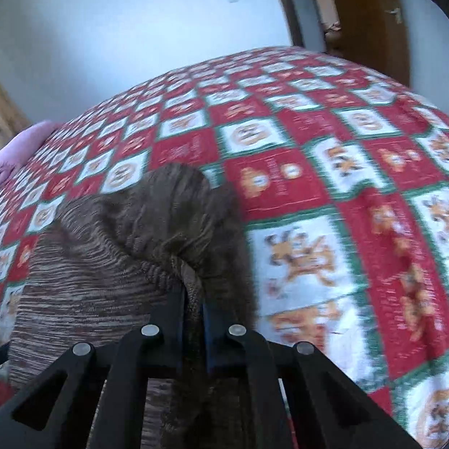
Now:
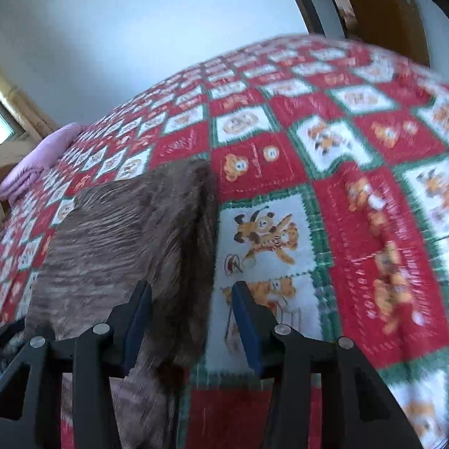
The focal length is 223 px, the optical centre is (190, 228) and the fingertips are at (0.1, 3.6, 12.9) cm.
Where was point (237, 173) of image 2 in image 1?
[258, 190]
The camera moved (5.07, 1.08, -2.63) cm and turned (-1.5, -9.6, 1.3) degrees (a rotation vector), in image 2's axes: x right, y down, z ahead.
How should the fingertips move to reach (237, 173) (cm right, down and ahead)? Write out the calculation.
Match in image 1: (258, 190)
Lens distortion: small
With the camera's turn undone = (258, 190) rotated by (1.5, 9.6, -1.3) degrees = (301, 179)
Shift in x = 301 − 237 = 64 px
Pixels from centre = 301 − 190 = 111 px
Depth = (focal length × move right − pixels from centre × move ahead) ÷ shift = (223 × 5.07 − 111 × (-2.63)) ÷ 64 = (1130.61 − (-291.93)) ÷ 64 = 1422.54 ÷ 64 = 22.2 cm
Right of the camera ≈ 4.9 cm
Down from the camera ≈ -5.6 cm
From the fingertips = (right, down, depth) − fingertips = (4.9, -5.6, 22.2) − (0.1, 3.6, 12.9) = (4.8, -9.2, 9.3) cm
Between the fingers? no
